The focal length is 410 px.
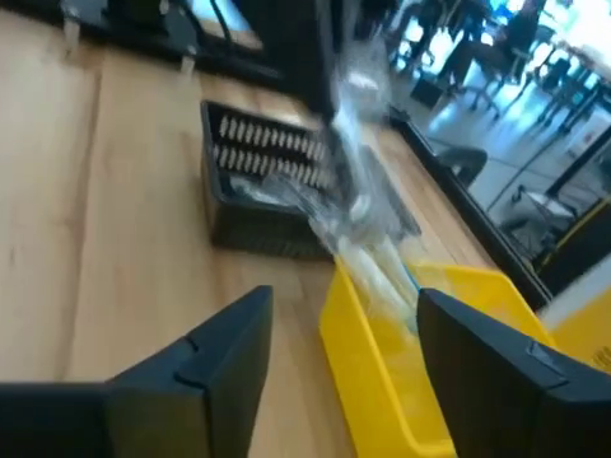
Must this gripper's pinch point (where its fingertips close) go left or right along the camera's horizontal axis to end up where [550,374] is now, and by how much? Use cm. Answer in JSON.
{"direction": "right", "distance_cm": 2.4}

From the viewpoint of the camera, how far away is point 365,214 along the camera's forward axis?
230 millimetres

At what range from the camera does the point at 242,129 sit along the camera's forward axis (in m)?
0.32

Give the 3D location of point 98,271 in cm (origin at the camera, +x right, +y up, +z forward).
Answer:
(-11.2, -2.3, 22.6)

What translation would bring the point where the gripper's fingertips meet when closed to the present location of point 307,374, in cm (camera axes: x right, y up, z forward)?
(-1.2, -6.5, 12.8)

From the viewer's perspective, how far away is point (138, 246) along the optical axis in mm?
250

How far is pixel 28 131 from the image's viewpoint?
0.913 feet

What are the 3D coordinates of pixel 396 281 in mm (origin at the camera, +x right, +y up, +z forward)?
(52, -30, 237)

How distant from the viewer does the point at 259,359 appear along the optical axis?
0.290 feet

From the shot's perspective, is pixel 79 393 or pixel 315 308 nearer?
pixel 79 393

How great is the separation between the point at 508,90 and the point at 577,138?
76.2 centimetres

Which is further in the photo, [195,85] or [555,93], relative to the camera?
[555,93]

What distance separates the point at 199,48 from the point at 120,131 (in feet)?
0.56

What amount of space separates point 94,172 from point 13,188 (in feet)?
0.16

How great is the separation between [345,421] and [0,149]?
262 mm

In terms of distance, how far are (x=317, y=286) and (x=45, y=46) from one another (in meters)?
0.31

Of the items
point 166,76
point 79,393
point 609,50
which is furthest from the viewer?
point 609,50

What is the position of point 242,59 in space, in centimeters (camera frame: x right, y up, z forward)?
(-7.4, 20.0, 48.8)

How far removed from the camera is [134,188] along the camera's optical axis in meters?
0.28

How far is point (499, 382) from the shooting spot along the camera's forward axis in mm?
66

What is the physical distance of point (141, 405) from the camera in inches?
1.71

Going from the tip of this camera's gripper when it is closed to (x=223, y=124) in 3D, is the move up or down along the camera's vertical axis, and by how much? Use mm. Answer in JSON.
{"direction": "up", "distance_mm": 98}

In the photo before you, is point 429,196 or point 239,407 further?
point 429,196

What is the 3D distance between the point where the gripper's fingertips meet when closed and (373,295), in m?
0.13

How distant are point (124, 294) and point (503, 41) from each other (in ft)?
13.60

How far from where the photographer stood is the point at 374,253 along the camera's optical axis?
0.774ft

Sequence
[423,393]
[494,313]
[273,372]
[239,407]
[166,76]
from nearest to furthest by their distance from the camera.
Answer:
1. [239,407]
2. [273,372]
3. [423,393]
4. [494,313]
5. [166,76]
